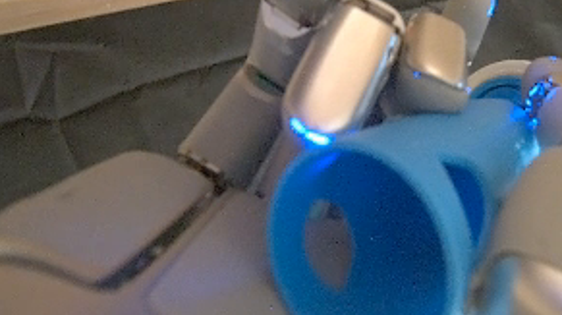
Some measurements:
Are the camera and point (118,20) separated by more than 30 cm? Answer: yes
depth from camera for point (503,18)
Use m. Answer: 0.642 m
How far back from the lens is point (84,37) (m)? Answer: 0.541 m
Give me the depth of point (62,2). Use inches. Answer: 17.1 in
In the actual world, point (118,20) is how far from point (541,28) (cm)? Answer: 64.8 cm
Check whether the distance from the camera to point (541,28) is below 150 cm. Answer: yes
